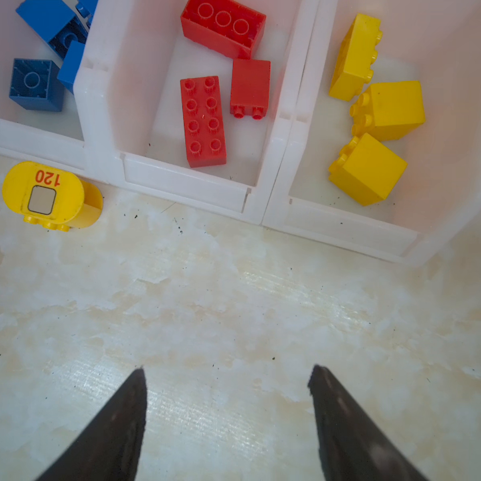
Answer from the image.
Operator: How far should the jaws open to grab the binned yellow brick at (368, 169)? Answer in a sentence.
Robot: Side to side, the width of the binned yellow brick at (368, 169) is about 4.5 centimetres.
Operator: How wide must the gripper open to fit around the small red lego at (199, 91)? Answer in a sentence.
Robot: The small red lego at (199, 91) is approximately 3.0 centimetres in width.
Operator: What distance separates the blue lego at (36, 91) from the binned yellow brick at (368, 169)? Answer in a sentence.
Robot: The Euclidean distance from the blue lego at (36, 91) to the binned yellow brick at (368, 169) measures 26.8 centimetres.
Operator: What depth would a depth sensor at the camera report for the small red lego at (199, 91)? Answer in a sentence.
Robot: The camera is separated from the small red lego at (199, 91) by 21.9 centimetres.
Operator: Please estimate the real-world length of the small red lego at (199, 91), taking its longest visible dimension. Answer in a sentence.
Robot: Tip to tip, the small red lego at (199, 91) measures about 6.8 centimetres.
